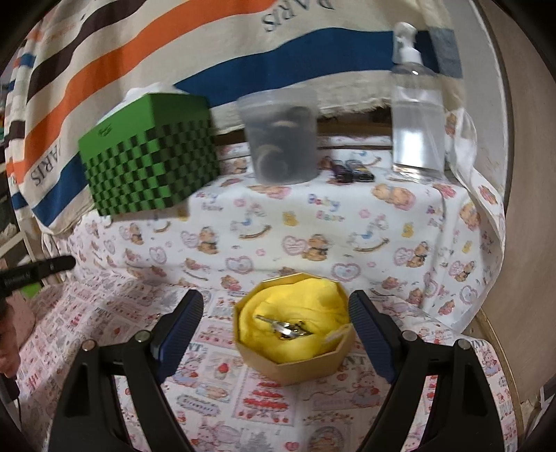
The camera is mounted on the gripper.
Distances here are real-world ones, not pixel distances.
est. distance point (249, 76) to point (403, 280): 34.7 centimetres.
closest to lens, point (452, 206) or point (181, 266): Point (452, 206).
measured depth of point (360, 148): 28.3 centimetres.
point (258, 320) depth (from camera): 21.2 centimetres.
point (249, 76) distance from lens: 23.9 centimetres.
